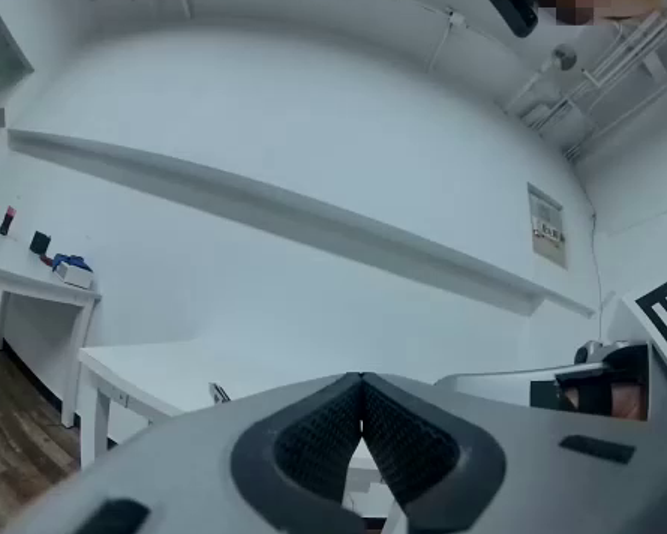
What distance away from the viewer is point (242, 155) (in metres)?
0.942

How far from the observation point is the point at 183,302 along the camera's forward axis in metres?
0.919

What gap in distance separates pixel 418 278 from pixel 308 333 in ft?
1.941

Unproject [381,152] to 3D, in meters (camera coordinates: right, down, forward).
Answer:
(0.232, -0.577, 1.039)

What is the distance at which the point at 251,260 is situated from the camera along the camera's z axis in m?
0.999

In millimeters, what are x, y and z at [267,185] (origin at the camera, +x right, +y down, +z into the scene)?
(-289, -351, 938)

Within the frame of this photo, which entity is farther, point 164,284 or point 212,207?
point 212,207

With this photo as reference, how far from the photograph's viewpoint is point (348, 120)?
1.069m

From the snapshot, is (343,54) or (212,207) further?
(343,54)

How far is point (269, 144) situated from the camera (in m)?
0.973

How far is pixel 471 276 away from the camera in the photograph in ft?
3.625

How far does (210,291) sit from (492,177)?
1643mm

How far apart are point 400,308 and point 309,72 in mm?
1486

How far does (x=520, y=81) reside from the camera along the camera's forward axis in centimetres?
115.6

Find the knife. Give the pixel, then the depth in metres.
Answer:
(221, 396), 0.430 metres

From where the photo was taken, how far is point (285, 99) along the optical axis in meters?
1.062

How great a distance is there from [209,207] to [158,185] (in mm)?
359

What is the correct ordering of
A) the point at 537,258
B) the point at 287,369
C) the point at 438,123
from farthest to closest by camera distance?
the point at 438,123, the point at 537,258, the point at 287,369
